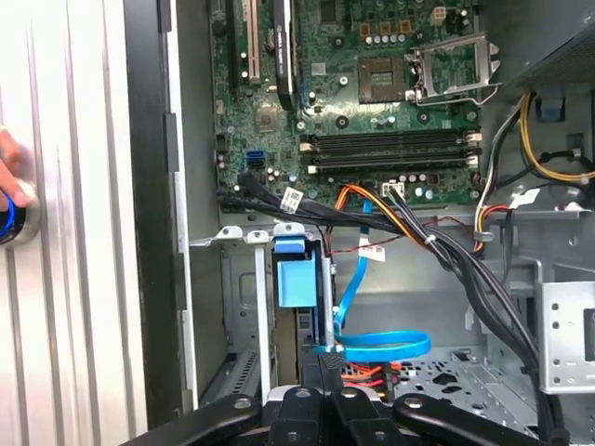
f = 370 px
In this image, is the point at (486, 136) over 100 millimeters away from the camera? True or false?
true

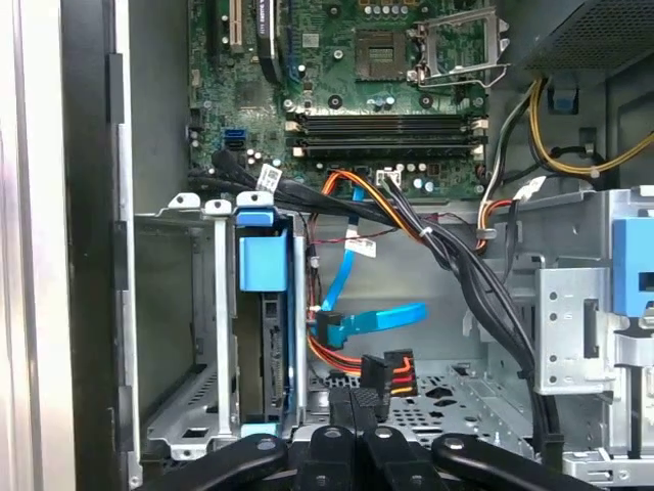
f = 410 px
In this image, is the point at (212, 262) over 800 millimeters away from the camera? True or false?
false

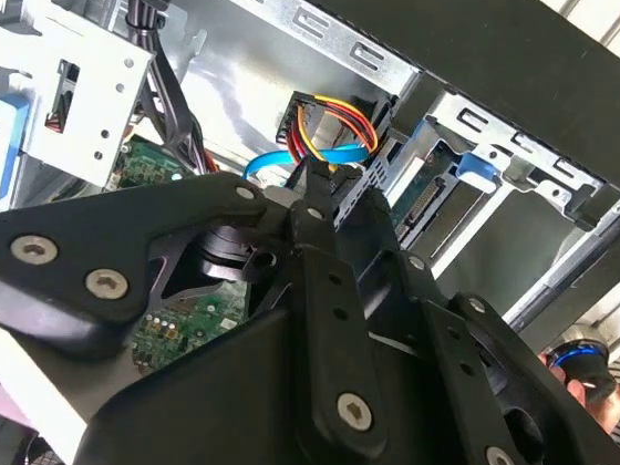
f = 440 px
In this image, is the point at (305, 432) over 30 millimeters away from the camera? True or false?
true

